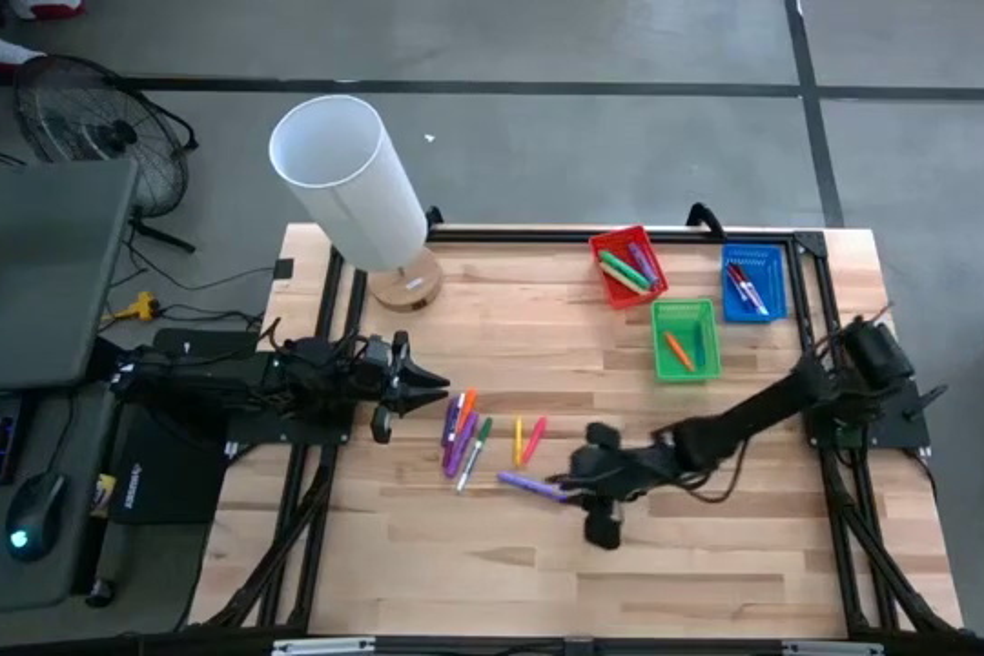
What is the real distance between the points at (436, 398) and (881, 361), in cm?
60.6
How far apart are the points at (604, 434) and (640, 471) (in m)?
0.18
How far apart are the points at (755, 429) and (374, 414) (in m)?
0.51
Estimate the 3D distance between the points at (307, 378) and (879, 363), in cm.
72.2
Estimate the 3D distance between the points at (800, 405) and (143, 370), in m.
0.90
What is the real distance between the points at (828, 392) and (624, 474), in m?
0.26
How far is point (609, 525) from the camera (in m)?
0.83
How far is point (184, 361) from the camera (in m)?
0.85
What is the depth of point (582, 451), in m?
0.82
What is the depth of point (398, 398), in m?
0.84
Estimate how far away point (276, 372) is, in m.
0.85
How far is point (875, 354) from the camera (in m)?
0.67
